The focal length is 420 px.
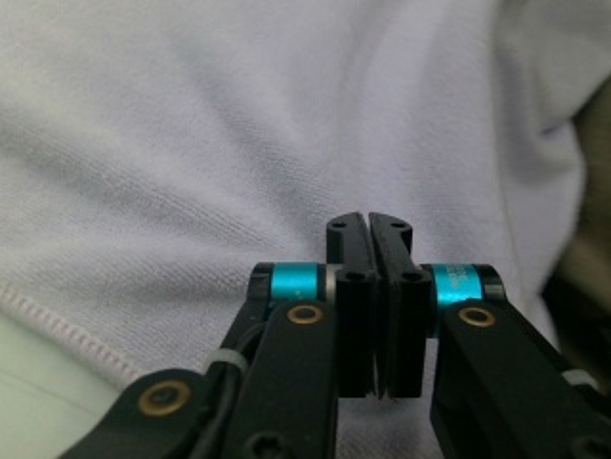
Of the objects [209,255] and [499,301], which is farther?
[209,255]

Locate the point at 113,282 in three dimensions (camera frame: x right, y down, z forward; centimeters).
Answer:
(-4.7, 1.3, 10.4)

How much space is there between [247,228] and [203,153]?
0.036 m

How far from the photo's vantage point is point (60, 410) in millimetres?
107

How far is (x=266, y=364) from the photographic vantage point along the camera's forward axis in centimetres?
6.1

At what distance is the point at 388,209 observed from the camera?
15.1 centimetres

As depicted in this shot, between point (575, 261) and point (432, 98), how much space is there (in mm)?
95

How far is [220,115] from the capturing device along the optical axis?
15.4 cm

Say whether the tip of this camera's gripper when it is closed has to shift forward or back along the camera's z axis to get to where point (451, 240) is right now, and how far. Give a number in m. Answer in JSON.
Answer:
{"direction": "forward", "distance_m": 0.030}

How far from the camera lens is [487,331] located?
0.067 m

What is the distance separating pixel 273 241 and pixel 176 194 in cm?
3.2

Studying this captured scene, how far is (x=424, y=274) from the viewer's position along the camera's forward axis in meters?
0.081

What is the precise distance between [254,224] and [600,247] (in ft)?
0.499

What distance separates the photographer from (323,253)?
13.1 centimetres

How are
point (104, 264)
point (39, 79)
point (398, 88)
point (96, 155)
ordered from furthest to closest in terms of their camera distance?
point (398, 88) > point (39, 79) > point (96, 155) > point (104, 264)

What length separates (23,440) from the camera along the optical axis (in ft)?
0.329

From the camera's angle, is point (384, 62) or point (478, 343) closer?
point (478, 343)

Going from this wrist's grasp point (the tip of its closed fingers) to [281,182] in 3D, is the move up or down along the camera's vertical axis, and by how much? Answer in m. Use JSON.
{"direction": "up", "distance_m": 0.023}

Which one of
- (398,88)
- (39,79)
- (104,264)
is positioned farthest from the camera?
(398,88)

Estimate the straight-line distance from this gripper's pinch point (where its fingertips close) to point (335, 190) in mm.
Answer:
35

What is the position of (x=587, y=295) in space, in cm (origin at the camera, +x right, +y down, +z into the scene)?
(11.8, 2.8, 16.7)

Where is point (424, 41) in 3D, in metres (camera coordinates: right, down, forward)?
(0.054, -0.085, 0.184)

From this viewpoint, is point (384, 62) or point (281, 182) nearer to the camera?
point (281, 182)

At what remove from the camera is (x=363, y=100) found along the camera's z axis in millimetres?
175

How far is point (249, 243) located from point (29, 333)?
0.064 meters

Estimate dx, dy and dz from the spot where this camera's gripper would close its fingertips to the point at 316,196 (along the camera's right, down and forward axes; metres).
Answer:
(-0.011, -0.019, 0.024)
